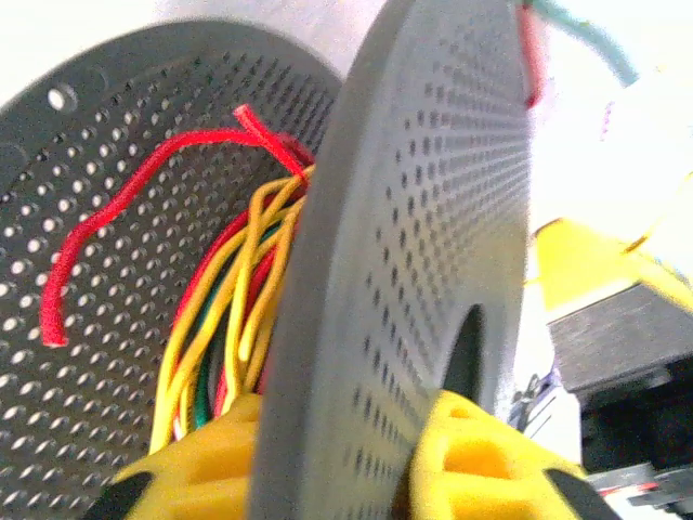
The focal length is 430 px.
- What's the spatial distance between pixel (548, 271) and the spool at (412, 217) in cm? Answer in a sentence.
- Pixel (548, 271) and the spool at (412, 217) sit about 13.2 centimeters from each other.
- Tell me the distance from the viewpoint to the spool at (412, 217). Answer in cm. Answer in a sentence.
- In this image, the depth of the spool at (412, 217) is roughly 6.3 centimeters.
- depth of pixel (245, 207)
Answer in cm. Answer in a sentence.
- From the lens, pixel (245, 207) is about 14.1 centimeters away.
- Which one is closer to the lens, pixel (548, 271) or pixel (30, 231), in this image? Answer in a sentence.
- Between pixel (548, 271) and pixel (30, 231), the lens is nearest to pixel (30, 231).
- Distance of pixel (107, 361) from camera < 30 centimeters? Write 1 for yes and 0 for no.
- 1
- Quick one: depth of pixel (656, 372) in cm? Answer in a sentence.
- The camera is separated from pixel (656, 372) by 15.7 centimeters.
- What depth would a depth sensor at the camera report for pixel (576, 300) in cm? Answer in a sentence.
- Along the camera's viewing axis, pixel (576, 300) is 16.0 centimeters out.
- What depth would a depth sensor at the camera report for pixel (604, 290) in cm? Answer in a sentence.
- The distance from the camera to pixel (604, 290) is 15.5 centimeters.
